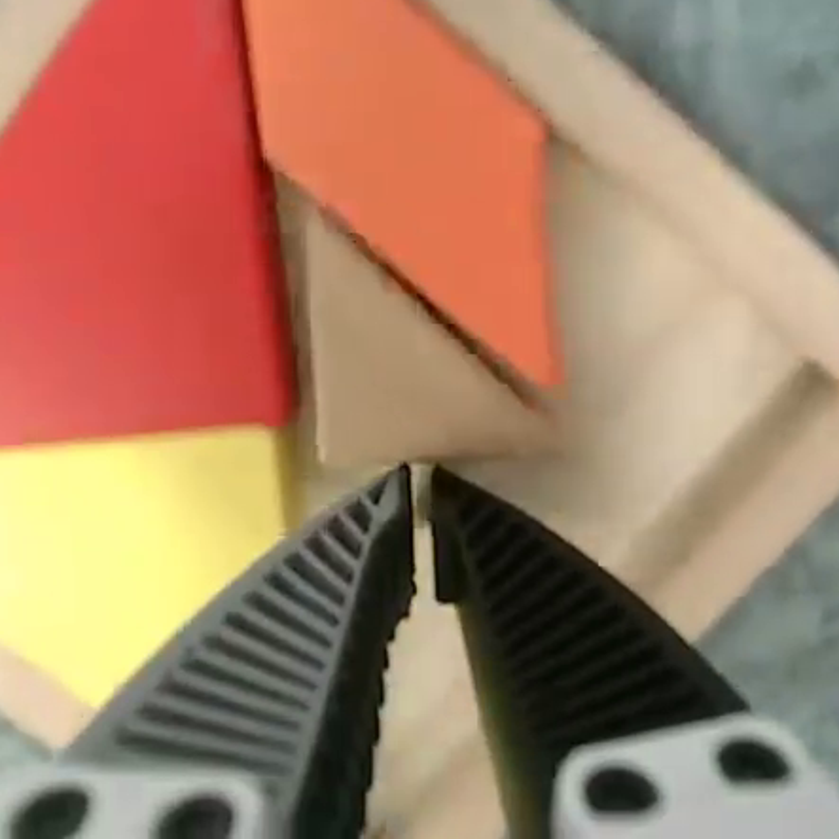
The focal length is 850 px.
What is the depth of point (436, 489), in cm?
11.5
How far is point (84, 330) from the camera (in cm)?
11.1
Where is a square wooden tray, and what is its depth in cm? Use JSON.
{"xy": [813, 425], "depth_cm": 11.2}
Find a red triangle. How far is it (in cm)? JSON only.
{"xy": [110, 252], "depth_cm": 10.9}
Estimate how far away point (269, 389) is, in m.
0.11
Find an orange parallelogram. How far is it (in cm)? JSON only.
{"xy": [402, 137], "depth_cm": 10.5}
